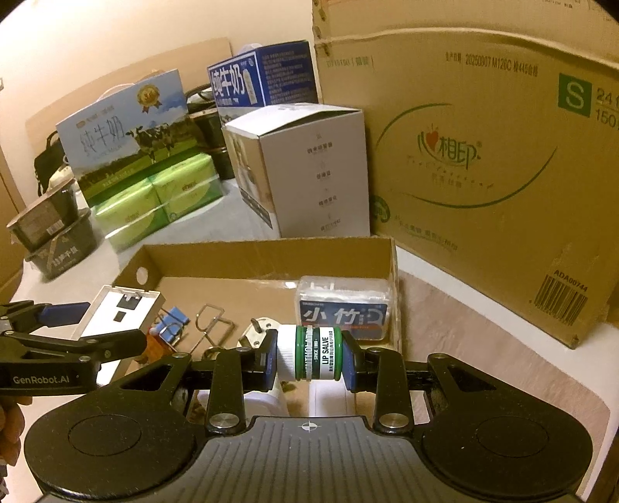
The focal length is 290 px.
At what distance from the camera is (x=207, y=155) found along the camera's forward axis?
0.524 m

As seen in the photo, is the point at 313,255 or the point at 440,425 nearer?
the point at 440,425

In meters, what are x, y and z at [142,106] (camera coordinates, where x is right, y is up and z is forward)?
(-0.323, 0.309, 0.422)

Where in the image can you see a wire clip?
(212,321)

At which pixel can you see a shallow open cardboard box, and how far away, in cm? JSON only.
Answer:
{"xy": [271, 251], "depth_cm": 32.5}

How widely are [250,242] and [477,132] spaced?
26.0 cm

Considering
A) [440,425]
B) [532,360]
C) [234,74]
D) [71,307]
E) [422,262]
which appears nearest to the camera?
[440,425]

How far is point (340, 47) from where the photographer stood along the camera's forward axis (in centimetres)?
26.3

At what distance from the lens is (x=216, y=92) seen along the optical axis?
18.13 inches

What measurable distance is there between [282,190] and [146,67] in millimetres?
1582

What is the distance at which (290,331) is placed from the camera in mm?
121

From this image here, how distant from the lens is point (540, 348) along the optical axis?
0.219 metres

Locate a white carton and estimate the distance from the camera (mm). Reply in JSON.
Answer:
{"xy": [309, 174], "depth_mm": 298}

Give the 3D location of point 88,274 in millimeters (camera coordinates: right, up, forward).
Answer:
(-433, -14, 442)

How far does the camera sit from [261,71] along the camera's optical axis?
0.321 meters

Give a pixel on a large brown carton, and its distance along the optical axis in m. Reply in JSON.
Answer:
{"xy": [483, 154], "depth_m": 0.209}

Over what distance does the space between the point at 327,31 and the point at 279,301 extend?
1.097 ft

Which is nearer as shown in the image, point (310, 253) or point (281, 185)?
point (281, 185)

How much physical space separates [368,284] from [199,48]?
1.797 meters

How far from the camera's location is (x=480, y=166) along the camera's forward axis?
21.8 centimetres

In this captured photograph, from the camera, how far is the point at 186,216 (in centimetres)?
53.4

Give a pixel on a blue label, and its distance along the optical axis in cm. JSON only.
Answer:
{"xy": [344, 309], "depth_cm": 23.9}
